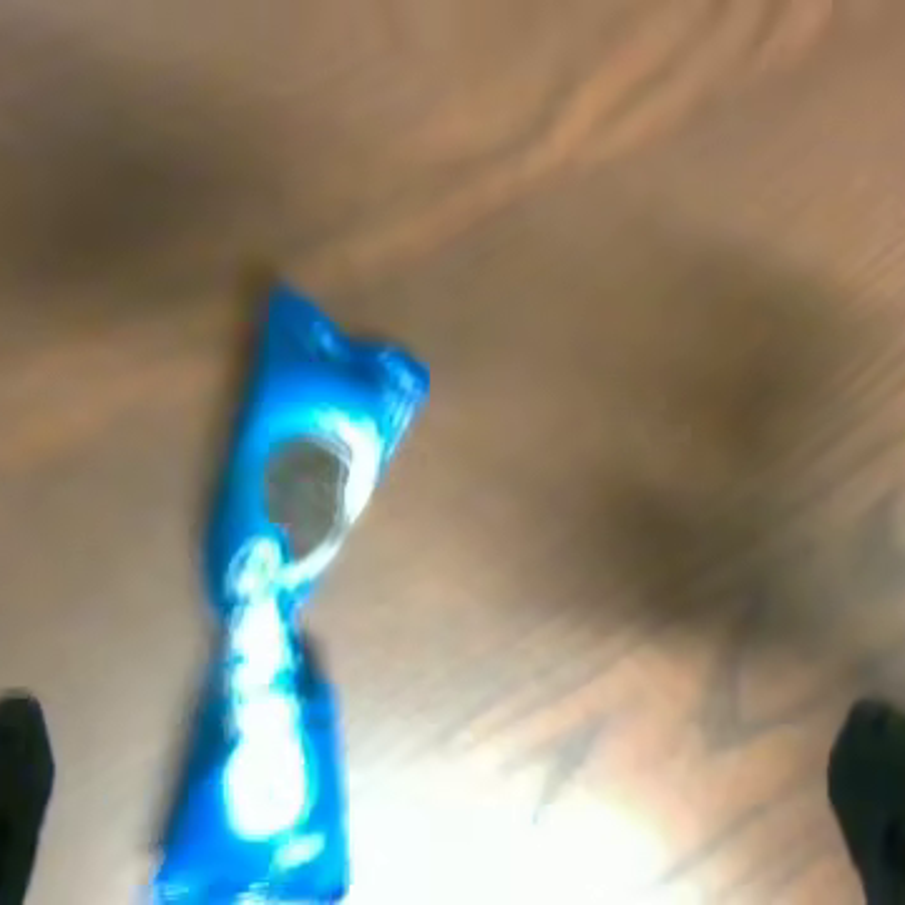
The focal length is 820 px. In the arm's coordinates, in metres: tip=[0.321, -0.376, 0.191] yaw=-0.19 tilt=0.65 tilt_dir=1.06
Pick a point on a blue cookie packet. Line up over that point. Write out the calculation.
Blue cookie packet: at (285, 629)
Spot straight below the gripper: (299, 638)
Gap right in the picture ≈ -0.007 m
Gap up in the picture ≈ 0.005 m
Picture right, in the arm's axes = (cos(yaw), sin(yaw)) = (cos(-0.19), sin(-0.19)) = (0.982, -0.189)
Picture up, in the arm's axes = (-sin(yaw), cos(yaw)) = (0.189, 0.982)
Move = gap right × picture right + gap up × picture up = -0.007 × (0.982, -0.189) + 0.005 × (0.189, 0.982) = (-0.006, 0.006) m
Goal = tip + move = (0.321, -0.376) + (-0.006, 0.006) = (0.315, -0.370) m
Distance to move = √((-0.006)² + 0.006²) = 0.008 m
Lined up to begin with (within 0.02 m)? 0.008 < 0.02, so yes
